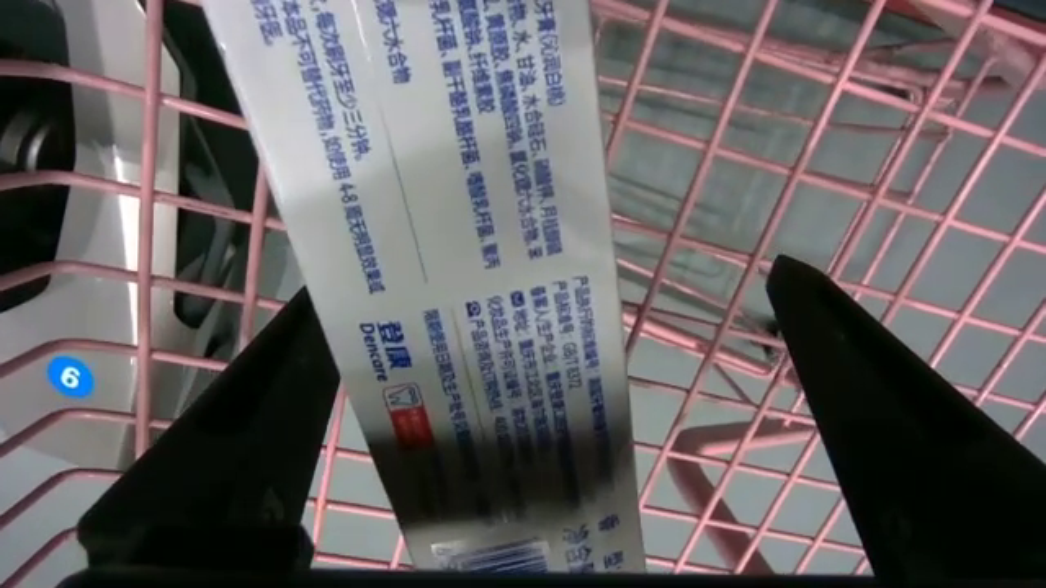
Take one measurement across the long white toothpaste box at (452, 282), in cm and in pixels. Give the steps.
Actual span ≈ 4.2 cm
Opposite edges: (311, 298), (615, 265)
Apparent span = sqrt((615 - 311)^2 + (298 - 265)^2) = 306 px
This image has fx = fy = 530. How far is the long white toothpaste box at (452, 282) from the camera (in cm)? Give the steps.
Depth = focal length * actual span / apparent span = 530 * 4.2 / 306 = 7.3 cm
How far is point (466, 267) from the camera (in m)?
0.07
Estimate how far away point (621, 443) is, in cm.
9.1
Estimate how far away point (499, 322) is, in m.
0.08
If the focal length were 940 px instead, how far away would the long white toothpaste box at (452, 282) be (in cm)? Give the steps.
Depth = focal length * actual span / apparent span = 940 * 4.2 / 306 = 12.9 cm
